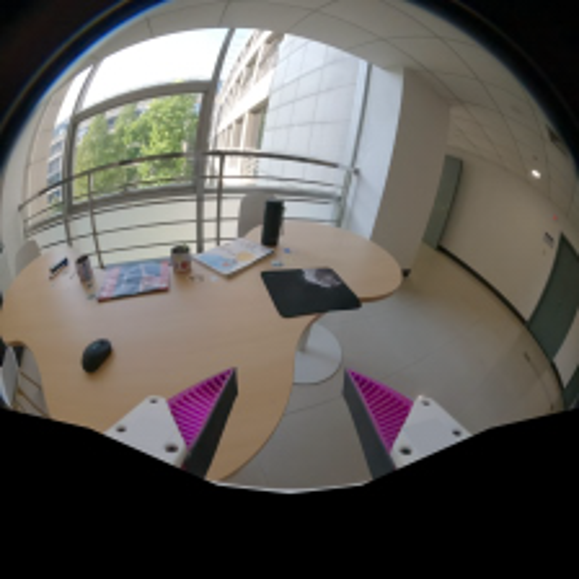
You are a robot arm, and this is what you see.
[INFO] the cup near x=182, y=259 z-depth: 0.7 m
[INFO] farther from viewpoint the light wooden table near x=156, y=324 vs the laptop near x=231, y=254: the laptop
[INFO] lens-to-black mouse mat near x=311, y=293 distance: 0.8 m
[INFO] closest to lens, the dark cylinder near x=272, y=223 or pixel x=404, y=192: the dark cylinder near x=272, y=223
[INFO] farther from lens, pixel x=435, y=316 or pixel x=326, y=213: pixel x=326, y=213
